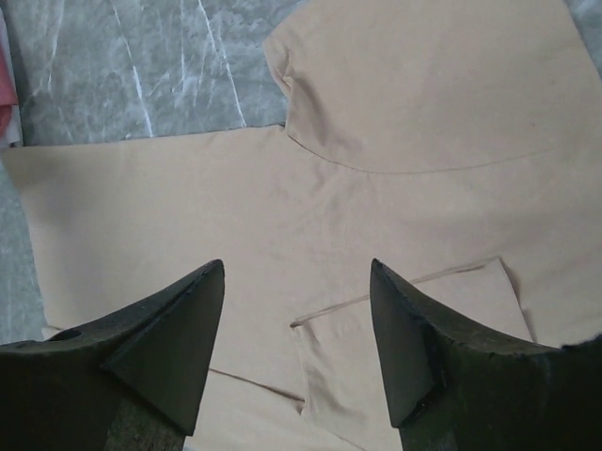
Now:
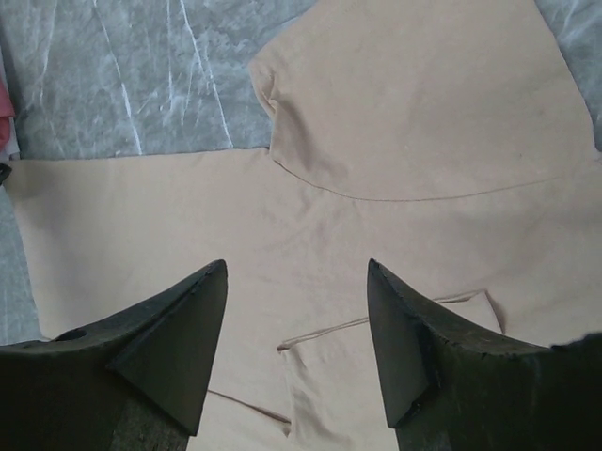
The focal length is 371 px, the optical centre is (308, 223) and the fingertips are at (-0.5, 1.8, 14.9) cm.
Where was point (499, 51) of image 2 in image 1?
[513, 23]
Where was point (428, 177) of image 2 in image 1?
[442, 148]
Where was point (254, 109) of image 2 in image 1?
[268, 87]
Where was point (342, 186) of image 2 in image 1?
[357, 160]
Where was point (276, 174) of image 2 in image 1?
[290, 151]
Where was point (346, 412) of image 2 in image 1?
[360, 387]
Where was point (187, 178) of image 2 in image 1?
[199, 159]
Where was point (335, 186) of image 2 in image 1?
[349, 161]
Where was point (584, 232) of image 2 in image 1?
[598, 197]
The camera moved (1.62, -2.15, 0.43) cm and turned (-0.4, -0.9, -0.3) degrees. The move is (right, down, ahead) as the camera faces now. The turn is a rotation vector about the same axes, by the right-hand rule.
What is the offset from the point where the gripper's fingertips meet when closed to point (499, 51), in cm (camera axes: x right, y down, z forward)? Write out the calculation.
Match in image 1: (513, 23)
Lens distortion: small
Without the rotation = (513, 23) rotated by (0.4, 0.9, 0.3) degrees = (523, 19)
Parallax in y = 19 − 51 = -32 px
Pixels from centre = 19 − 223 = -204 px
Depth = (focal length × move down − pixels from centre × move ahead) ÷ parallax = (371 × (-2.15) − (-204) × 0.43) ÷ (-32) = (-797.65 − (-87.72)) ÷ (-32) = -709.93 ÷ (-32) = 22.2 cm
Right of the camera ≈ 11.6 cm
Down from the camera ≈ -10.4 cm
From the fingertips = (right, down, depth) − fingertips = (11.6, -10.4, 22.2) − (-0.5, 1.8, 14.9) = (12.1, -12.2, 7.3) cm
Between the fingers? no
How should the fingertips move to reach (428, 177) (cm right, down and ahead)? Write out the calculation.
Match in image 1: (442, 148)
Lens distortion: small
Without the rotation = (442, 148) rotated by (0.4, 0.9, 0.3) degrees = (449, 146)
Parallax in y = 146 − 177 = -31 px
Pixels from centre = 146 − 223 = -77 px
Depth = (focal length × move down − pixels from centre × move ahead) ÷ parallax = (371 × (-2.15) − (-77) × 0.43) ÷ (-31) = (-797.65 − (-33.11)) ÷ (-31) = -764.54 ÷ (-31) = 24.7 cm
Right of the camera = (x − centre x) × depth ÷ focal length = (428 − 308) × 24.7 ÷ 371 = 8.0 cm
Down from the camera = (y − centre y) × depth ÷ focal length = (177 − 223) × 24.7 ÷ 371 = -3.1 cm
From the fingertips = (right, down, depth) − fingertips = (8.0, -3.1, 24.7) − (-0.5, 1.8, 14.9) = (8.5, -4.9, 9.8) cm
Between the fingers? no
